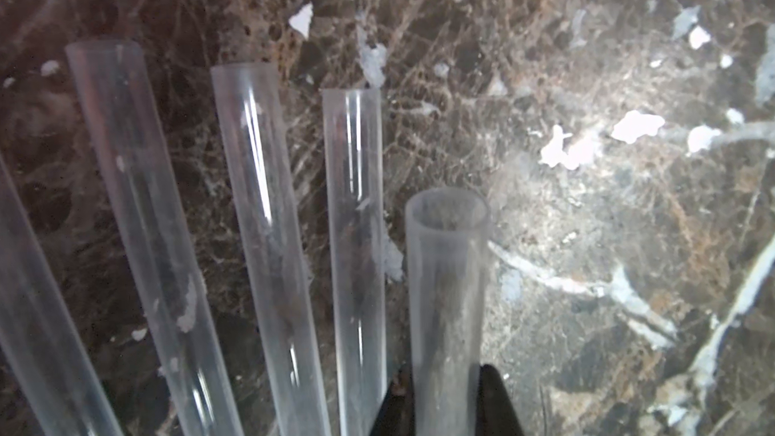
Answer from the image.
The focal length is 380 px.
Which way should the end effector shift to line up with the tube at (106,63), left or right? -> left
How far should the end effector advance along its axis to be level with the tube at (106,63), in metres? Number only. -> 0.044
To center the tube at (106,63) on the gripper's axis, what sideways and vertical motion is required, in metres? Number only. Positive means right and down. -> -0.092, -0.064
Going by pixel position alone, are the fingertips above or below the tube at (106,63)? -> below
